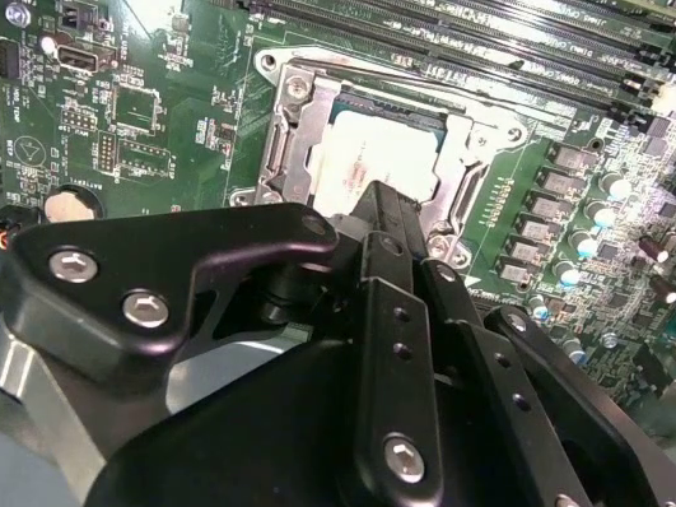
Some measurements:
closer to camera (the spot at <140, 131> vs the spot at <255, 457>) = the spot at <255, 457>
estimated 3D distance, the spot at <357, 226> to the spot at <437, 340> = 4.3 cm
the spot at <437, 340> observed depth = 10.9 cm
